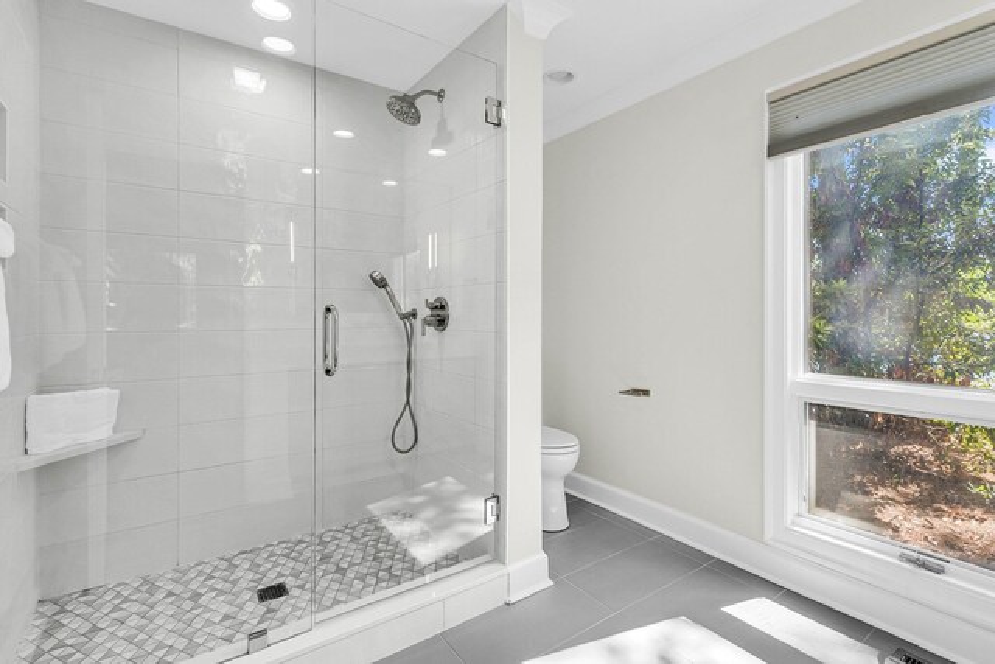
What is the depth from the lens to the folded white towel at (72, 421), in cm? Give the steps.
Edge pixels: (25, 425), (117, 415)
Physical span across the line of sight ≈ 30.9 cm
Apparent span = √((117 − 25)² + (425 − 415)²) = 93 px
Focal length ≈ 470 px
Depth = focal length × physical span ÷ apparent span = 470 × 30.9 ÷ 93 = 156.2 cm
